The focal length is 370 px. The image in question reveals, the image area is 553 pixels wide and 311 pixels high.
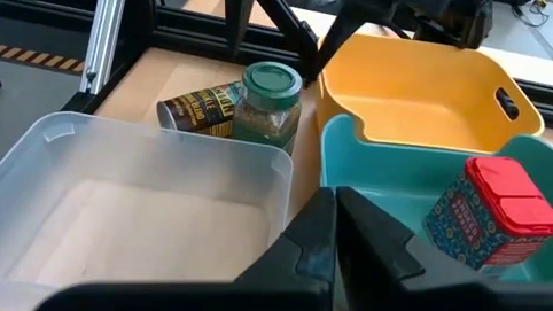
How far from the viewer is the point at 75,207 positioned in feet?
0.982

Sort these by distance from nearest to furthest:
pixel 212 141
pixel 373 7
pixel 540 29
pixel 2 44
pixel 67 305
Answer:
pixel 67 305 → pixel 373 7 → pixel 212 141 → pixel 2 44 → pixel 540 29

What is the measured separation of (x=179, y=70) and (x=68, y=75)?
1.432 metres

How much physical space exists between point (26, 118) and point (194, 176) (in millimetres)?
1413

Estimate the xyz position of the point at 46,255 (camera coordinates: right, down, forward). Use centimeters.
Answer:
(-16.0, 6.9, 27.1)

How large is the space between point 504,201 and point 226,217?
0.670 ft

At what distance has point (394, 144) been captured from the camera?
31.7cm

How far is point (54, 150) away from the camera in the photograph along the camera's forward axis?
27.7 cm

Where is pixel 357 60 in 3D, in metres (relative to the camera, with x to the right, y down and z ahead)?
(0.093, -0.110, 0.419)

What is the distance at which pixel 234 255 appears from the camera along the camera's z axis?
0.941ft

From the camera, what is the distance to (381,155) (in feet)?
1.053

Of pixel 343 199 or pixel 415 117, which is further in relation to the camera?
pixel 415 117

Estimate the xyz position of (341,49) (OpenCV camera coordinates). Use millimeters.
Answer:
(73, -119, 412)

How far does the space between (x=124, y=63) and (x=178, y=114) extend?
0.154 metres

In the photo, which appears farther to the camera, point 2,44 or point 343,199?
point 2,44

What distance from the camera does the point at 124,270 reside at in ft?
0.885

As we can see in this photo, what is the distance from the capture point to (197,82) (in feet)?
1.412

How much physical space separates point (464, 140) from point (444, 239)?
0.167m

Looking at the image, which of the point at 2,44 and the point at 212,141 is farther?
the point at 2,44

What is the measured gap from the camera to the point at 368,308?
0.074 meters

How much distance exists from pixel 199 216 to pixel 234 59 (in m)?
0.227

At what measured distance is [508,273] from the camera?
0.952 feet

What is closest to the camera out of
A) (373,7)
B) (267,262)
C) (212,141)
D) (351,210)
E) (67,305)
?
(67,305)
